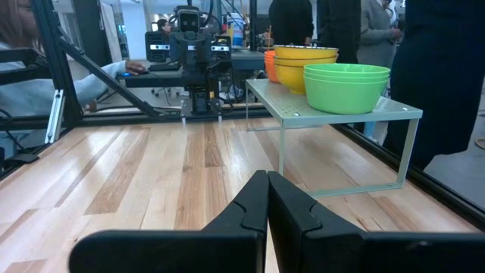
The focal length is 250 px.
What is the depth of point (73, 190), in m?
0.409
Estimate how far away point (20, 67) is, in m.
0.823
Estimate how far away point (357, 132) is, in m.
0.619
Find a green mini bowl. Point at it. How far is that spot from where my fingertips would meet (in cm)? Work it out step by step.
Where the fingertips would meet: at (270, 180), depth ≈ 10.9 cm
Green mini bowl: at (337, 98), depth ≈ 32.9 cm
Forward = object depth - fingertip depth = 32.9 - 10.9 = 22.0 cm
Right of the fingertips ≈ 11.1 cm
Down from the fingertips ≈ -7.3 cm
Distance = √(forward² + right² + down²) = √(22.0² + 11.1² + (-7.3)²) = 25.7 cm
